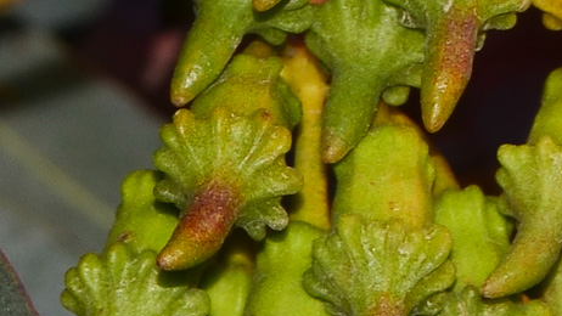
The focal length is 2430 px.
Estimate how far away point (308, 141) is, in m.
0.179
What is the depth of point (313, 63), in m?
0.179
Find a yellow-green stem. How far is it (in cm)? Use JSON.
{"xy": [309, 133], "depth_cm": 17.9}
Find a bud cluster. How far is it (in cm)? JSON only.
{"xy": [363, 191], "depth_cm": 17.2}
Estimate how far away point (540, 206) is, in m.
0.169
